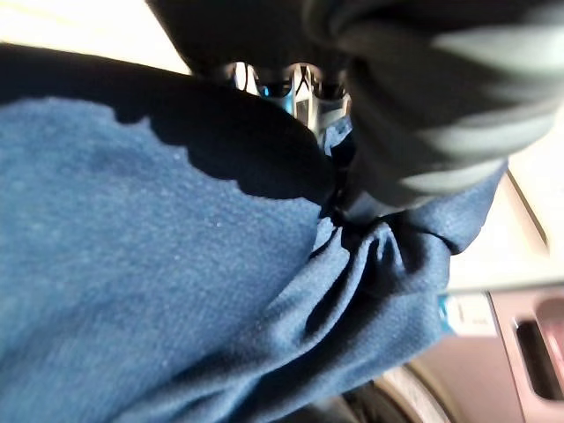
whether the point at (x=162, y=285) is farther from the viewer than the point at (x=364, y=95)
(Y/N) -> Y
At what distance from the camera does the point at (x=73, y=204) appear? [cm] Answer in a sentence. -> Relative to the camera, the point at (x=73, y=204) sits at a depth of 9.3 cm.
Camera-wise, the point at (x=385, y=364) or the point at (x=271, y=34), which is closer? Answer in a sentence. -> The point at (x=385, y=364) and the point at (x=271, y=34) differ in depth, and the closer of them is the point at (x=271, y=34).
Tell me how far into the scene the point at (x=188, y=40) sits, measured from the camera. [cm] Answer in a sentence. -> The point at (x=188, y=40) sits 7.3 cm from the camera.
